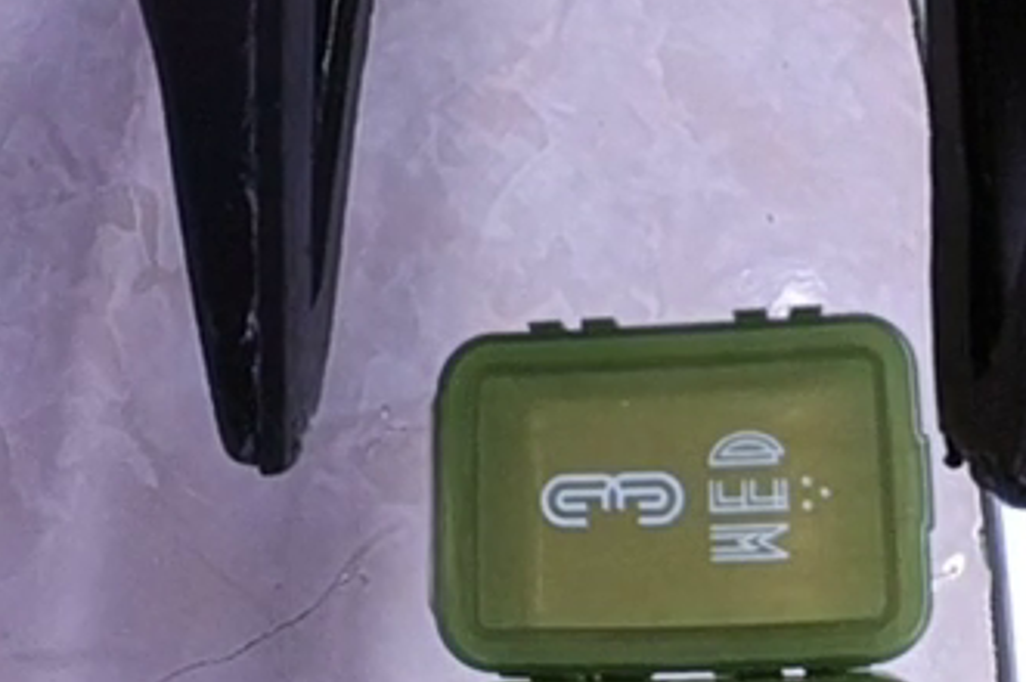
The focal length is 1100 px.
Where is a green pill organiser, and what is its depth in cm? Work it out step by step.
Position in the image: (698, 497)
Opposite edges: (435, 504), (924, 488)
Size in the image = √((924 - 435)² + (504 - 488)²) = 489 px
True size ≈ 3.9 cm
Depth = focal length · true size / size in the image = 1100 · 3.9 / 489 = 8.8 cm
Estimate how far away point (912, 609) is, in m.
0.080
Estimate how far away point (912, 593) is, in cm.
8.1
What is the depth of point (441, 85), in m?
0.293
